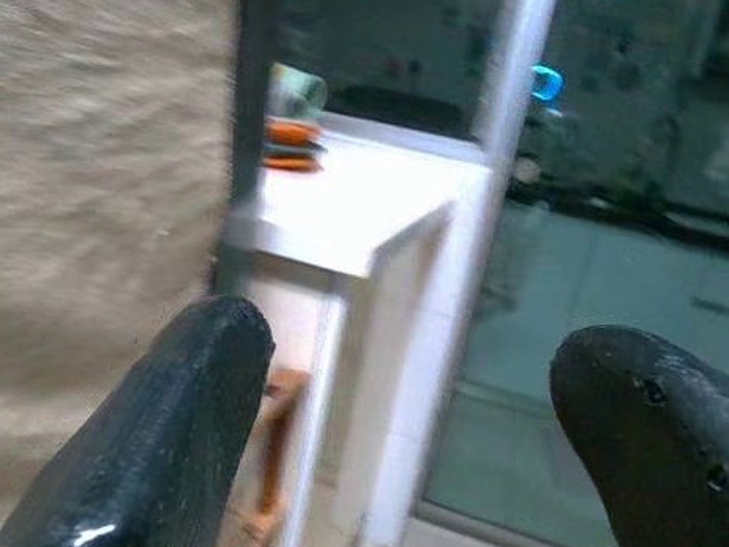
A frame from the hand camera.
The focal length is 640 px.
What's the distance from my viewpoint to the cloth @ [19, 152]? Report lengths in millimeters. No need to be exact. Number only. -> 258
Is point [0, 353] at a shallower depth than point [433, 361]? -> Yes.
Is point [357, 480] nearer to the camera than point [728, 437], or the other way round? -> point [728, 437]
